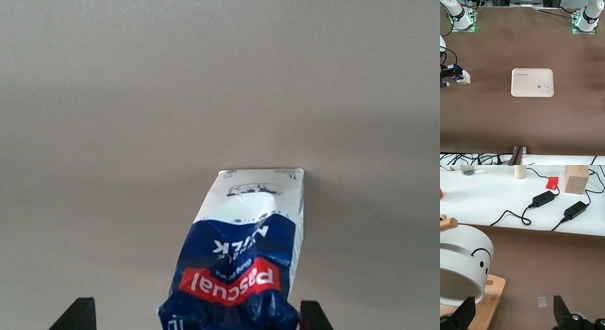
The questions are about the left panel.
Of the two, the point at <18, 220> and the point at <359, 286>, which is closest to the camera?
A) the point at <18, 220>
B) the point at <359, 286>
B) the point at <359, 286>
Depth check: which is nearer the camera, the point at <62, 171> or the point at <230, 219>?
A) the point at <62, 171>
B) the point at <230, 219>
B) the point at <230, 219>
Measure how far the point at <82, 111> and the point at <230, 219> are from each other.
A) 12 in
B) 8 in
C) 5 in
B) 8 in
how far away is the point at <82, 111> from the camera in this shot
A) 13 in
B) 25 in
A) 13 in
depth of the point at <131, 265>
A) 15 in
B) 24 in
A) 15 in
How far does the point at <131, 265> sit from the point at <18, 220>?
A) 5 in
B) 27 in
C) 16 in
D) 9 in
A) 5 in
